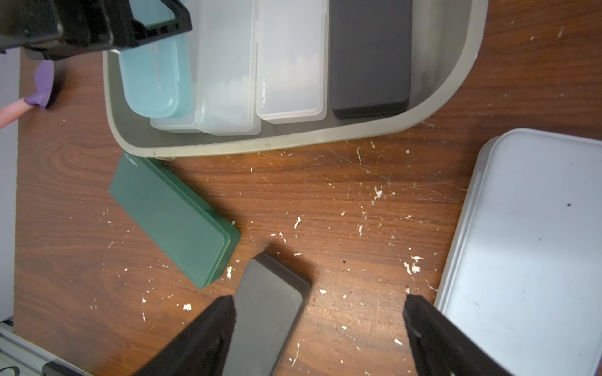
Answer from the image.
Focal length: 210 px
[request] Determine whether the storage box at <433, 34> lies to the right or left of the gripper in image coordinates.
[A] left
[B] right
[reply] [B]
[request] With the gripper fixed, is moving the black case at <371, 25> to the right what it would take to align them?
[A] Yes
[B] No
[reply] [B]
